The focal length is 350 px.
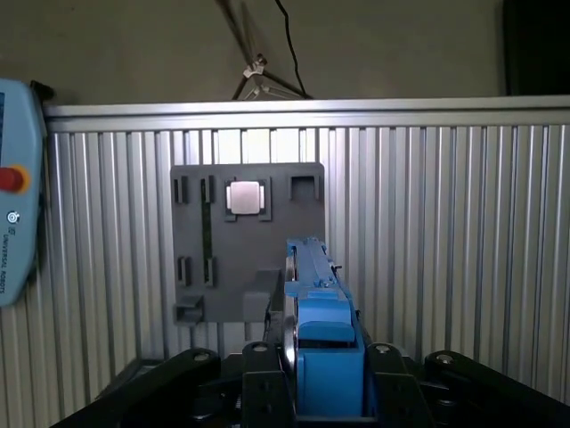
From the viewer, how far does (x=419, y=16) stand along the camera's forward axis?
1.175 meters

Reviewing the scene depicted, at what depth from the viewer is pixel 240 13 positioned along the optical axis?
120.1 centimetres

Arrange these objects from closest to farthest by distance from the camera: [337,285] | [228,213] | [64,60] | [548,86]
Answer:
[337,285], [228,213], [548,86], [64,60]

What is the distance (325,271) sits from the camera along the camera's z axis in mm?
171

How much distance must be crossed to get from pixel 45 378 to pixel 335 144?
52.7 cm

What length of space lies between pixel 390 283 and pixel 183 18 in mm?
1209

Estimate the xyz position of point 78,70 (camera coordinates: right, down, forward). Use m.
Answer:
(-0.746, -0.536, 1.265)

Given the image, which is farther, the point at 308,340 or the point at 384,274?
the point at 384,274

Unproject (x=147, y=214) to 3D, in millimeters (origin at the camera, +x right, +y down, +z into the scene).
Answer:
(-188, -6, 483)

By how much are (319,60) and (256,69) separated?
23.4cm

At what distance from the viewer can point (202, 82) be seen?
1242 mm

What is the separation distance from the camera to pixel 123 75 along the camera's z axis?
125.6cm

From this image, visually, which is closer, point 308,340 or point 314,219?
point 308,340

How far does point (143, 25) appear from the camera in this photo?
1.246 metres

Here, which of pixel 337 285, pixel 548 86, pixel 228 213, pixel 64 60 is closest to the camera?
pixel 337 285

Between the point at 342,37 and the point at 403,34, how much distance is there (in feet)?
0.678

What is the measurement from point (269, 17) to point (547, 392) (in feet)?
4.076

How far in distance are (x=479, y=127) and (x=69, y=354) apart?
0.647m

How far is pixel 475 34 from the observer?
1.170 meters

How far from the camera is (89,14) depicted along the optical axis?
1258mm

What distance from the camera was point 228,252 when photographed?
0.475 meters

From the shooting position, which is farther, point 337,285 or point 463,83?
point 463,83

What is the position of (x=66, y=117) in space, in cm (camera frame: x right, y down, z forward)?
(-30.0, -14.0, 48.0)
